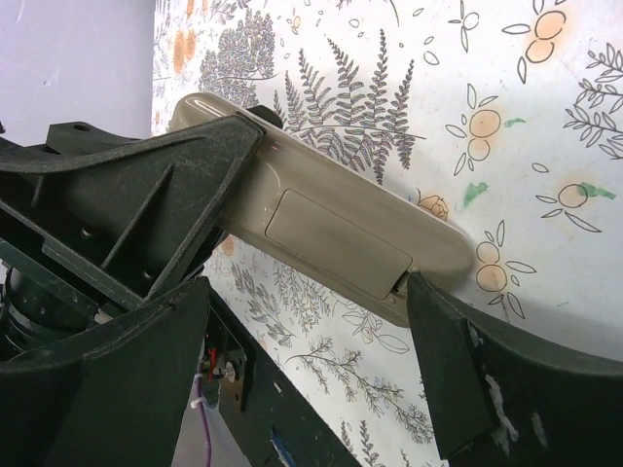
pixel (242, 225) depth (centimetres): 16
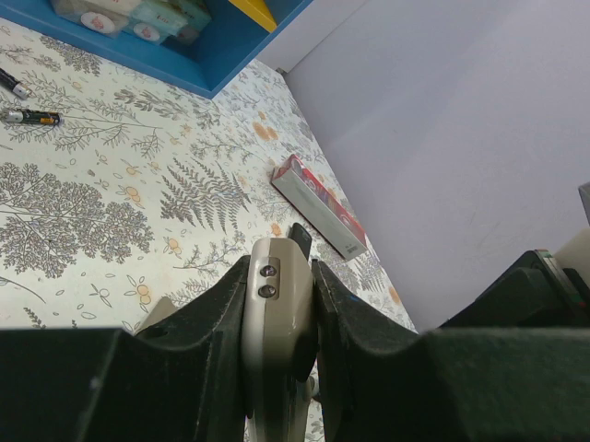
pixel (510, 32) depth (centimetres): 68
